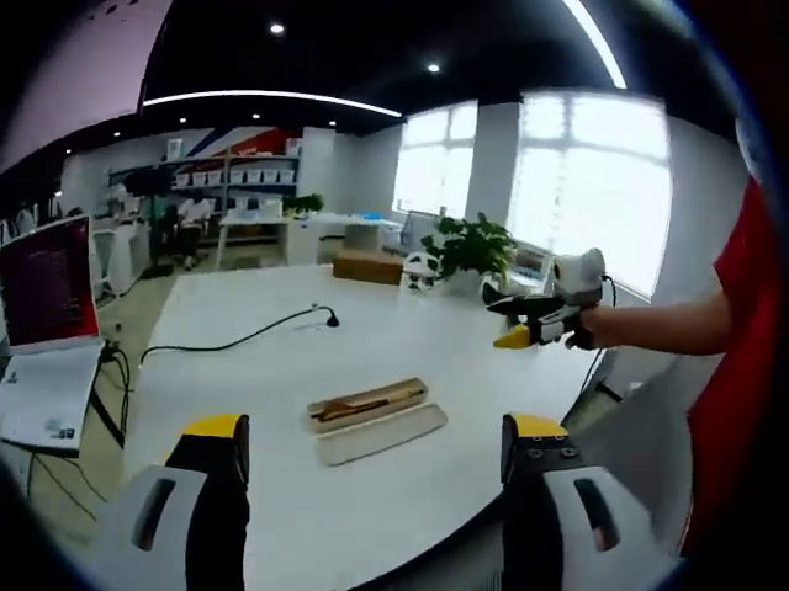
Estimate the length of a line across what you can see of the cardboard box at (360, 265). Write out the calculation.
True size ~ 30.3 cm
Edge pixels: (333, 262), (403, 271)
Size in pixels = sqrt((403 - 333)**2 + (271 - 262)**2) = 71 px
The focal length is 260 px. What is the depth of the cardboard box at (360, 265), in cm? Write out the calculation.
Distance from the camera = focal length * true size / size in pixels = 260 * 30.3 / 71 = 111.0 cm
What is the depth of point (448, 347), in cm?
69.6
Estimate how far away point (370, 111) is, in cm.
445.9
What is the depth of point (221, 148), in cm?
409.4
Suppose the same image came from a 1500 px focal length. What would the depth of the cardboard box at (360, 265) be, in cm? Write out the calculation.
Distance from the camera = focal length * true size / size in pixels = 1500 * 30.3 / 71 = 640.1 cm
